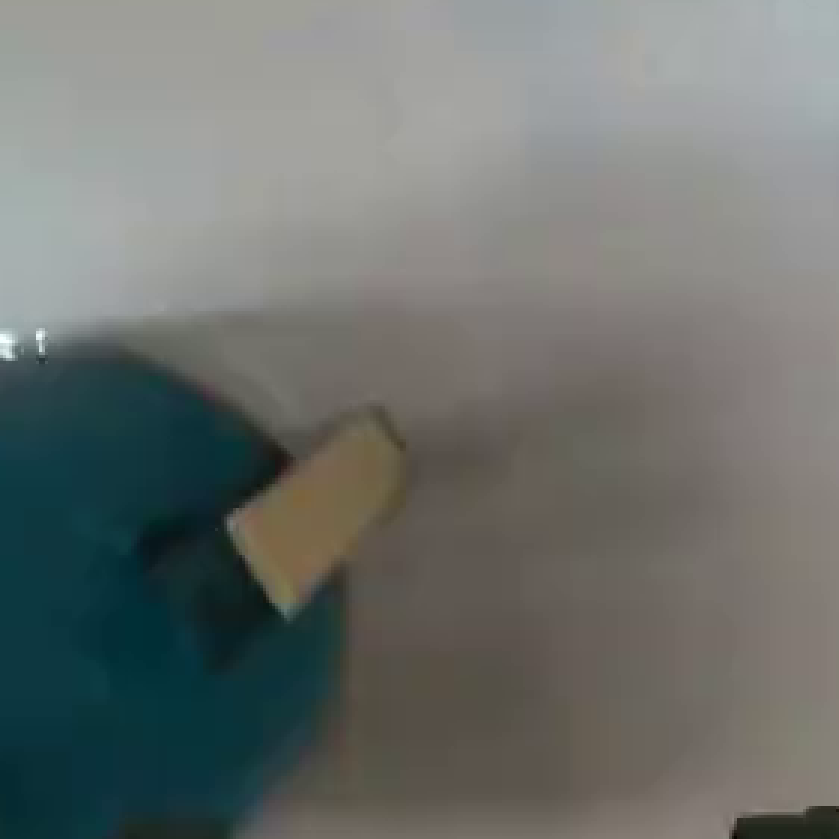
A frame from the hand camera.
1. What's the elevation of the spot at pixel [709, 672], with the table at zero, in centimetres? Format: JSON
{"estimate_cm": 0.0}
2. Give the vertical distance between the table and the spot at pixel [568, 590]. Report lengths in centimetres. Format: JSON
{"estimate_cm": 0.0}
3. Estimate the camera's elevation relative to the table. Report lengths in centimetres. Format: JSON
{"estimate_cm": 44.9}
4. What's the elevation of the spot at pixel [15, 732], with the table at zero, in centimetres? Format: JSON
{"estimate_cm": 20.5}
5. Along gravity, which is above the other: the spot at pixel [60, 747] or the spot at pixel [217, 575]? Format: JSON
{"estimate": "spot at pixel [60, 747]"}
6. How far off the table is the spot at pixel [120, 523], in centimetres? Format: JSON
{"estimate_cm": 11.9}
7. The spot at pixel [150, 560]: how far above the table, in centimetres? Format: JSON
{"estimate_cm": 12.3}
